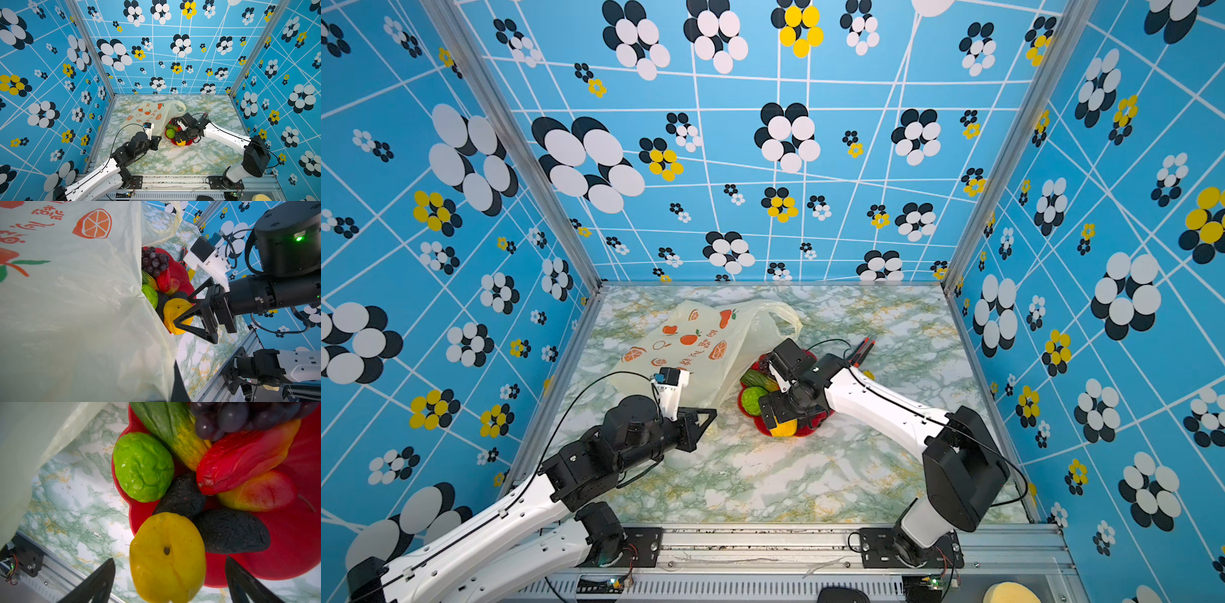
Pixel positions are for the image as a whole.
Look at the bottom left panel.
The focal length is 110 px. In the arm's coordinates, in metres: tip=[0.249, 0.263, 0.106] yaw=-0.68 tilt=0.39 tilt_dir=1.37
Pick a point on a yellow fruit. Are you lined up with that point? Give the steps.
Yellow fruit: at (167, 555)
Spot straight below the gripper: (168, 563)
Offset right in the picture ≈ 0.000 m
Offset up in the picture ≈ 0.008 m
Picture right, in the arm's axes = (cos(yaw), sin(yaw)) = (cos(-0.68), sin(-0.68)) = (0.778, -0.629)
Picture up, in the arm's axes = (-sin(yaw), cos(yaw)) = (0.629, 0.778)
Move = offset right × picture right + offset up × picture up = 0.000 × (0.778, -0.629) + 0.008 × (0.629, 0.778) = (0.005, 0.006) m
New position = tip + move = (0.249, 0.263) + (0.005, 0.006) = (0.254, 0.269) m
Distance to move = √(0.005² + 0.006²) = 0.008 m
Lined up (within 0.02 m)? 0.008 < 0.02, so yes
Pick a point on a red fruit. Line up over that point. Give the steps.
Red fruit: at (242, 459)
Spot straight below the gripper: (168, 563)
Offset right in the picture ≈ 0.057 m
Offset up in the picture ≈ 0.079 m
Picture right, in the arm's axes = (cos(yaw), sin(yaw)) = (cos(-0.68), sin(-0.68)) = (0.778, -0.629)
Picture up, in the arm's axes = (-sin(yaw), cos(yaw)) = (0.629, 0.778)
Move = offset right × picture right + offset up × picture up = 0.057 × (0.778, -0.629) + 0.079 × (0.629, 0.778) = (0.094, 0.026) m
New position = tip + move = (0.249, 0.263) + (0.094, 0.026) = (0.343, 0.289) m
Distance to move = √(0.094² + 0.026²) = 0.098 m
Already lined up (within 0.02 m)? 0.098 ≥ 0.02, so no
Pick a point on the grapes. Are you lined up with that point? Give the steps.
Grapes: at (242, 415)
Spot straight below the gripper: (168, 563)
Offset right in the picture ≈ 0.048 m
Offset up in the picture ≈ 0.101 m
Picture right, in the arm's axes = (cos(yaw), sin(yaw)) = (cos(-0.68), sin(-0.68)) = (0.778, -0.629)
Picture up, in the arm's axes = (-sin(yaw), cos(yaw)) = (0.629, 0.778)
Move = offset right × picture right + offset up × picture up = 0.048 × (0.778, -0.629) + 0.101 × (0.629, 0.778) = (0.101, 0.048) m
New position = tip + move = (0.249, 0.263) + (0.101, 0.048) = (0.350, 0.311) m
Distance to move = √(0.101² + 0.048²) = 0.112 m
Lined up (within 0.02 m)? 0.112 ≥ 0.02, so no
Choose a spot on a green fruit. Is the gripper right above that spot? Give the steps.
Green fruit: at (142, 466)
Spot straight below the gripper: (168, 563)
Offset right in the picture ≈ -0.024 m
Offset up in the picture ≈ 0.076 m
Picture right, in the arm's axes = (cos(yaw), sin(yaw)) = (cos(-0.68), sin(-0.68)) = (0.778, -0.629)
Picture up, in the arm's axes = (-sin(yaw), cos(yaw)) = (0.629, 0.778)
Move = offset right × picture right + offset up × picture up = -0.024 × (0.778, -0.629) + 0.076 × (0.629, 0.778) = (0.029, 0.074) m
New position = tip + move = (0.249, 0.263) + (0.029, 0.074) = (0.278, 0.337) m
Distance to move = √(0.029² + 0.074²) = 0.079 m
Lined up (within 0.02 m)? 0.079 ≥ 0.02, so no
